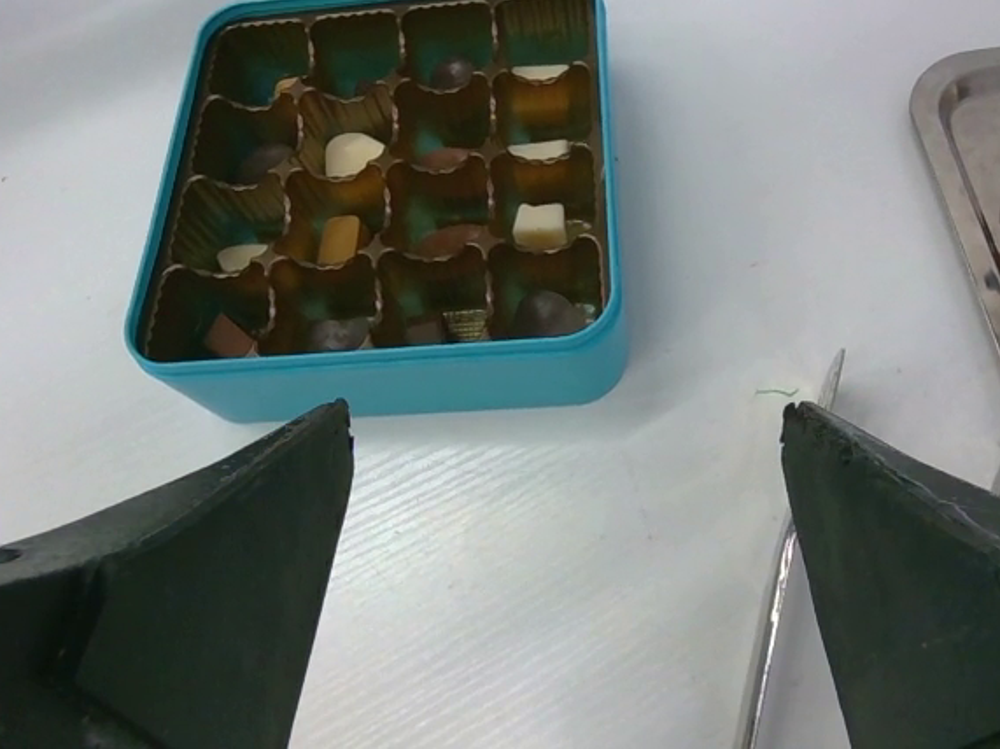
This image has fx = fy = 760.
Is the teal box seen at (438, 74) to the gripper's left or to its right? Answer in a sentence.
Answer:
It's left for the teal box seen at (438, 74).
How far in the gripper's pointing direction does the teal box seen at (438, 74) lie beyond the fingertips, in mm? Tell me briefly.
Answer:
Roughly 231 millimeters.
